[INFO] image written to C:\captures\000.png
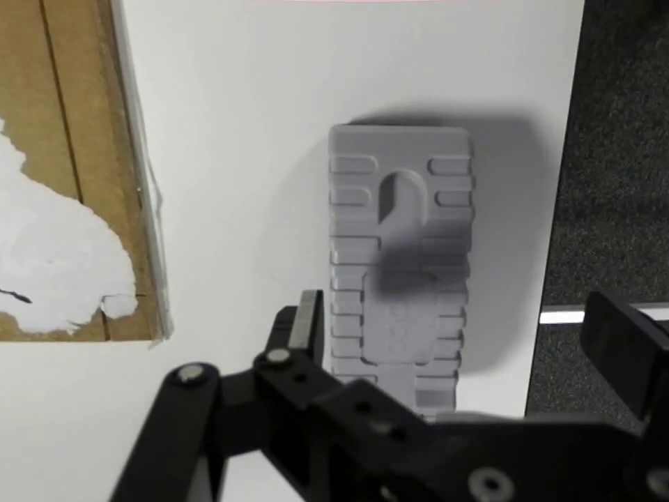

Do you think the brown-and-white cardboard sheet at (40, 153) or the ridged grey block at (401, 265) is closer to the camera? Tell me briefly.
The ridged grey block, by the look of it.
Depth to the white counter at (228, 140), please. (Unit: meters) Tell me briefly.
About 0.217m.
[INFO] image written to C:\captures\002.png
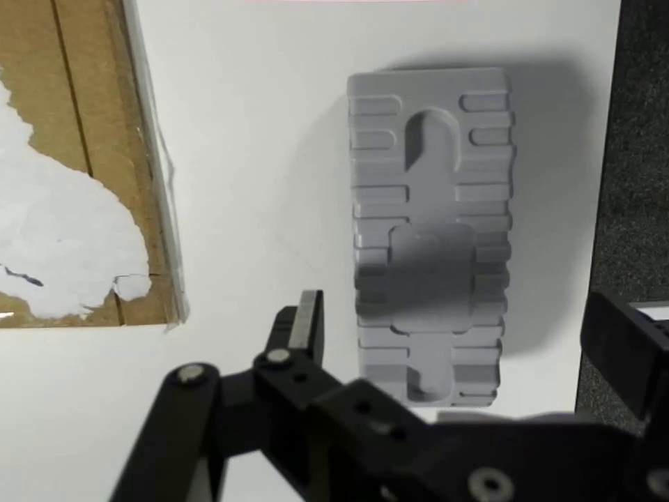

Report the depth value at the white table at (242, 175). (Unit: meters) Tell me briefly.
It's 0.212m away.
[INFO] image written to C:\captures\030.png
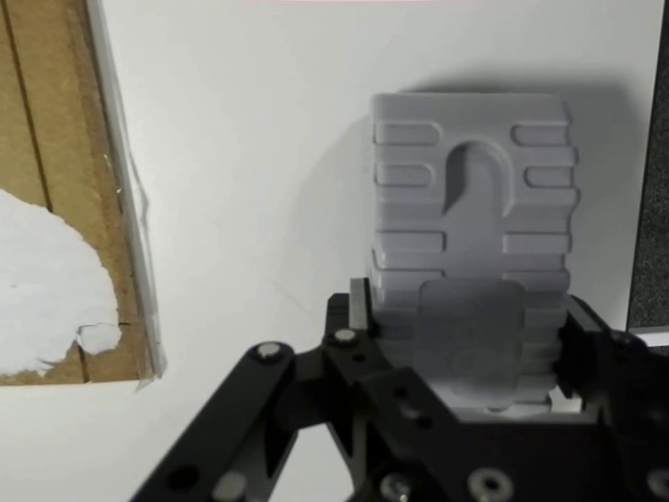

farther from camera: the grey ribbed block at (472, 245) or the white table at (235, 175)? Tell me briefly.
The white table, I'd say.
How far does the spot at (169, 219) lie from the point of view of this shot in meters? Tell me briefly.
The spot at (169, 219) sits about 0.186m away.
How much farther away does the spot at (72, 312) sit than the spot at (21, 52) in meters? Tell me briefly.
About 0.027m.
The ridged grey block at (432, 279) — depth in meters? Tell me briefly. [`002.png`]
The camera is 0.161m from the ridged grey block at (432, 279).
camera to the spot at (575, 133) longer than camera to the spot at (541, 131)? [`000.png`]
yes
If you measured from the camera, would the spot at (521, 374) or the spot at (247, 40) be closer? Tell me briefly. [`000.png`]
Going with the spot at (247, 40).
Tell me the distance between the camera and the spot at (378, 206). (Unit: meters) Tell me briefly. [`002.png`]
The camera is 0.156m from the spot at (378, 206).
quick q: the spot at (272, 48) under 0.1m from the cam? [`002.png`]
no
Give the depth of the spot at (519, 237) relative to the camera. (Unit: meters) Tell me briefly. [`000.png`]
It's roughly 0.228m from the lens.
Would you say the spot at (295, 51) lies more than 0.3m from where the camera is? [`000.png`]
no
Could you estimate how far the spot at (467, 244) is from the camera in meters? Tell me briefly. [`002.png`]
0.155m.
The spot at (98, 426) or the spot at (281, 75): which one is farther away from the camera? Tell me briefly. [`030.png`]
The spot at (98, 426) is deeper.
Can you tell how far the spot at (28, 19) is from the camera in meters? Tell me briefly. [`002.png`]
Looks like 0.196m.
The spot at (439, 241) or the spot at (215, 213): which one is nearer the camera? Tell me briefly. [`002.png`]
It's the spot at (439, 241).
